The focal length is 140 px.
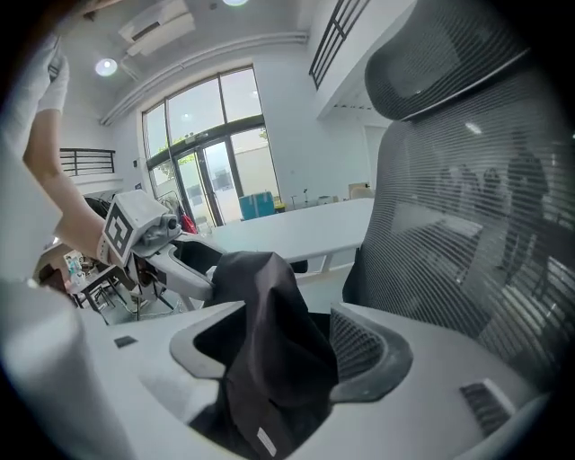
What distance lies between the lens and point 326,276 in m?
0.661

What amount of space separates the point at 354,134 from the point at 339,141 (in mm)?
457

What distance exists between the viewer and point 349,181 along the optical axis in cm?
297.6

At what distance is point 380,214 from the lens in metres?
0.239

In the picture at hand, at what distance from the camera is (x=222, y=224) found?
3.399 m

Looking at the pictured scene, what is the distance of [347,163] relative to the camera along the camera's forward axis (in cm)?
281.6

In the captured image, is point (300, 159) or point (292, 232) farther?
point (300, 159)

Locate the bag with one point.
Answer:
[269, 342]

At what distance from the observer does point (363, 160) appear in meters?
2.795

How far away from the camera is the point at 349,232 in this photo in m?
0.401

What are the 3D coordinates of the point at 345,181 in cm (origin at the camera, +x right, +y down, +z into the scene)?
(137.7, -128.2, 297.2)

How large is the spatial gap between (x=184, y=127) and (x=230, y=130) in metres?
1.316

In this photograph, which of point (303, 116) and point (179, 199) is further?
point (179, 199)

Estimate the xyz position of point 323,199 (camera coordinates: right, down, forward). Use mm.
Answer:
(723, -713, 2613)

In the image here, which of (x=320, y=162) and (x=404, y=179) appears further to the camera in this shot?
(x=320, y=162)

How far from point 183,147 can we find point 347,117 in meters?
4.032

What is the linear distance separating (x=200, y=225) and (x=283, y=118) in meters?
3.095

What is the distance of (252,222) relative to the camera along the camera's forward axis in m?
0.770
